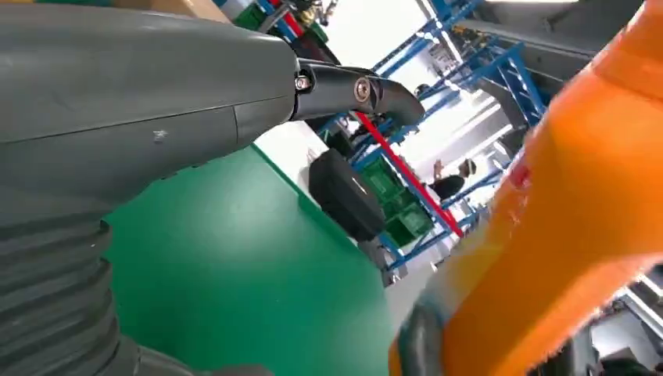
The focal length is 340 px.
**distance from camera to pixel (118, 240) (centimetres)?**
37.1 cm.

